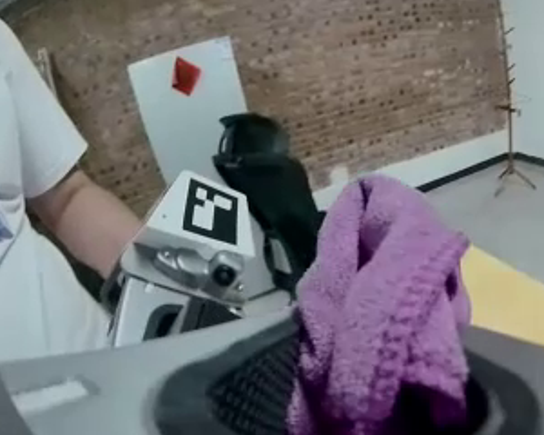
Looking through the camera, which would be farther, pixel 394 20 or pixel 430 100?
pixel 430 100

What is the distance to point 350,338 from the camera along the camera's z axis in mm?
69

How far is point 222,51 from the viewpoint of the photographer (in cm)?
117.2

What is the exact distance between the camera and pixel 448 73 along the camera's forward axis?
1743 millimetres

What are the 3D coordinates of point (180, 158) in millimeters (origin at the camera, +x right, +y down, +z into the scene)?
(-449, -274, 1345)

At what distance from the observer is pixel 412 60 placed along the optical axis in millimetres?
1702

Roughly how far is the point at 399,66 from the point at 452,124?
0.723 metres

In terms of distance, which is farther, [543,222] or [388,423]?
[543,222]

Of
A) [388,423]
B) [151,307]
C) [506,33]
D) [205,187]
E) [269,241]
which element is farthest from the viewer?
[506,33]

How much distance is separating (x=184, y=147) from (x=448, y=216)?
178.4cm

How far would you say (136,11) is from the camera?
1.507m

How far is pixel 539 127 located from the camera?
1.591 meters

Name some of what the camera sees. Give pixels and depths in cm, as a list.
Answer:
- cloth (379, 318): 6.6 cm

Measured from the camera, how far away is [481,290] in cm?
42.6

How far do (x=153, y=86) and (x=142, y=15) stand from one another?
32.03 inches

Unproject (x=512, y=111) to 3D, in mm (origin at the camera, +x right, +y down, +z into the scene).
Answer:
(1690, -745, 1393)

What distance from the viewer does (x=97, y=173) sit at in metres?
1.901

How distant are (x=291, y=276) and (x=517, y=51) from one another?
262.3cm
